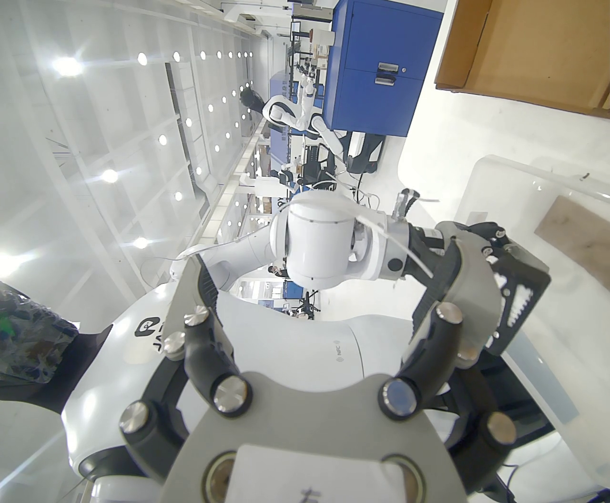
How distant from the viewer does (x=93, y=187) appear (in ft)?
8.96

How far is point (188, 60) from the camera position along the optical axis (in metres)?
4.20

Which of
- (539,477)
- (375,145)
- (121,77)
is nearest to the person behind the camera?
(539,477)

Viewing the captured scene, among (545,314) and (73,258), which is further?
(73,258)

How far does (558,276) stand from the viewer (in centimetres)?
26.8

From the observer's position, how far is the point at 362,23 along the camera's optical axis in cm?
101.4

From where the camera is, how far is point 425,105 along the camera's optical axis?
55.6 centimetres

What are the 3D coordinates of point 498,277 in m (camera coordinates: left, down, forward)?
(-0.134, 0.032, 0.163)

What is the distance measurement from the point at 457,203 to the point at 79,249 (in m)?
3.91

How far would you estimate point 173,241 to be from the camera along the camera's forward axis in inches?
161.85

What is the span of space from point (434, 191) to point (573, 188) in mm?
243

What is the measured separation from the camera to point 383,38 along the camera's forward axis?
104.7 centimetres

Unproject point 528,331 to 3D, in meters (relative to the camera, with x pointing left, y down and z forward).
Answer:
(-0.285, 0.133, 0.296)

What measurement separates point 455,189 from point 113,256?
13.749 ft

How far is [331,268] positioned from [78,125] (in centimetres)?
394.5

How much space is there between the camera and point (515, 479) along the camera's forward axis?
0.60 metres

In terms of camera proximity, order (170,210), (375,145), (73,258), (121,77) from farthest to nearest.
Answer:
(170,210) > (121,77) > (73,258) > (375,145)

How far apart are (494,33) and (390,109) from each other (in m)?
0.90

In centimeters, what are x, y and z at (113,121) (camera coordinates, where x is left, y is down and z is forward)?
(288.4, -156.7, 291.8)

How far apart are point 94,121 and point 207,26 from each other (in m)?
3.55

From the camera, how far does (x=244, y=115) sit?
224.38 inches

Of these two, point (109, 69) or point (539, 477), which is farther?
point (109, 69)

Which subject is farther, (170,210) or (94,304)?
(170,210)
